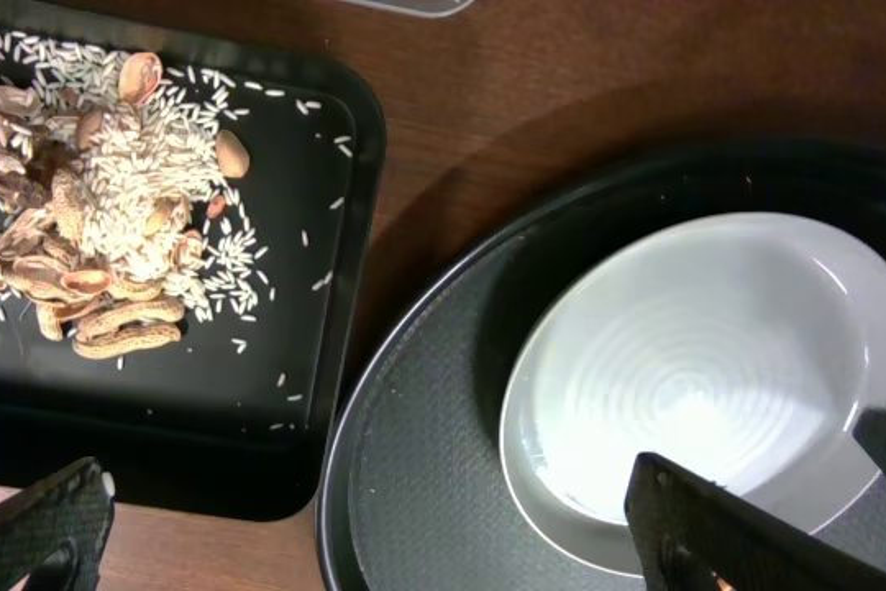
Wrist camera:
Query: how far left or right do the fingers have to go to be in line with the shallow black tray at (422,526)
Answer in cm.
Result: 2.7 right
Query: Report the depth value at the shallow black tray at (422,526). Answer in cm. Digits only.
Result: 28.2
Query: Tell me whether the plate at (698,360) sits left of the fingers.
Result: No.
